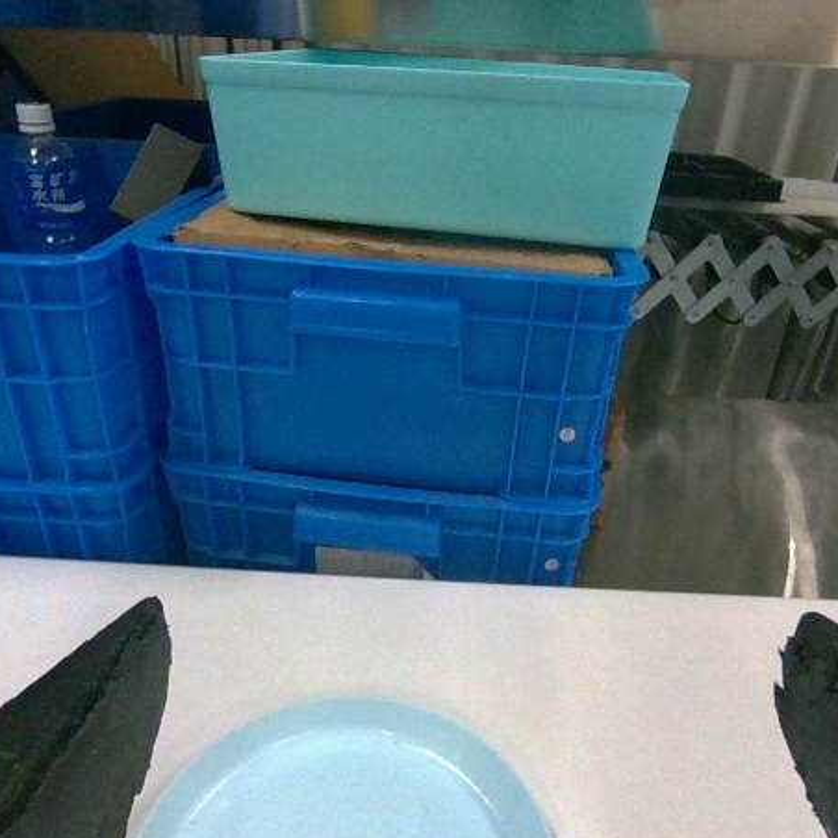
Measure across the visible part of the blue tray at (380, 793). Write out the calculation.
Physical size ≈ 17.6 cm
Edges: (162, 793), (529, 793)
Size in pixels = 529 − 162 = 367 px
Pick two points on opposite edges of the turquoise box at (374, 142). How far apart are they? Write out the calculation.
Physical size ≈ 30.1 cm
Edges: (214, 131), (666, 162)
Size in pixels = √((666 − 214)² + (162 − 131)²) = 453 px
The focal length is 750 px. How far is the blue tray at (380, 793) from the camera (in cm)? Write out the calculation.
Distance = focal length × physical size / size in pixels = 750 × 17.6 / 367 = 36.0 cm
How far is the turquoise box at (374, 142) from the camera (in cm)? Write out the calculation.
Distance = focal length × physical size / size in pixels = 750 × 30.1 / 453 = 49.8 cm
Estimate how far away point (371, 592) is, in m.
0.502
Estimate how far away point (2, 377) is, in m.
0.458
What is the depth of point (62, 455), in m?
0.484
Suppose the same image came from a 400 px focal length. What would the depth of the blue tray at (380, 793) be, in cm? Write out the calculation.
Distance = focal length × physical size / size in pixels = 400 × 17.6 / 367 = 19.2 cm
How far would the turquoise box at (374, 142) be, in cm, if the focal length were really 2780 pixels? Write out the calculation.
Distance = focal length × physical size / size in pixels = 2780 × 30.1 / 453 = 184.7 cm
